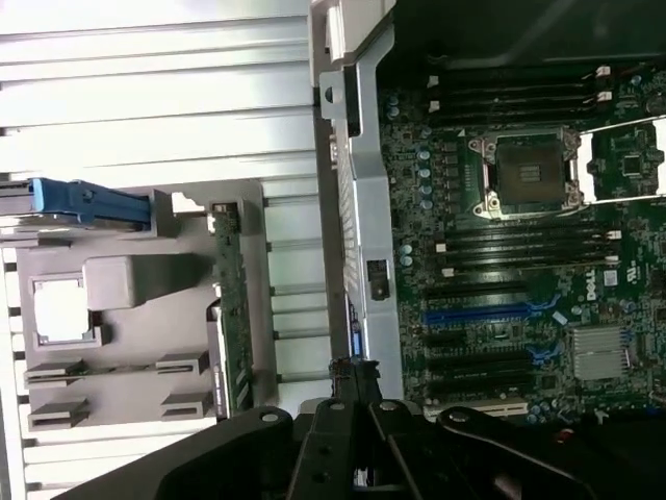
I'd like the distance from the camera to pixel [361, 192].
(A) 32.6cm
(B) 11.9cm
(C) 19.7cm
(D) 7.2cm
(C) 19.7cm

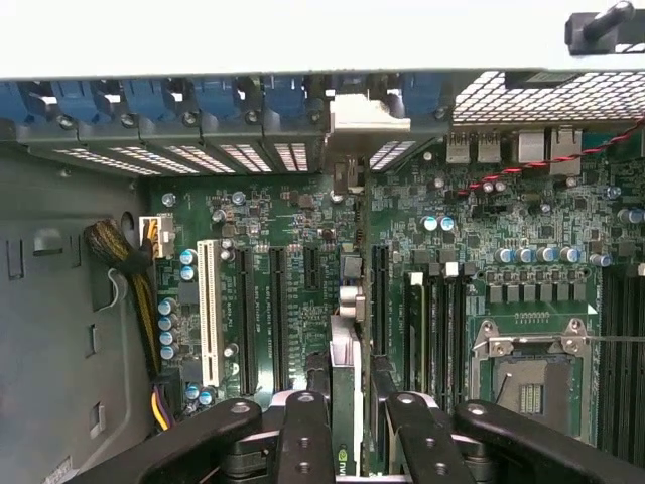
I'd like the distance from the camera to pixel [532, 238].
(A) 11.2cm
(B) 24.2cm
(B) 24.2cm

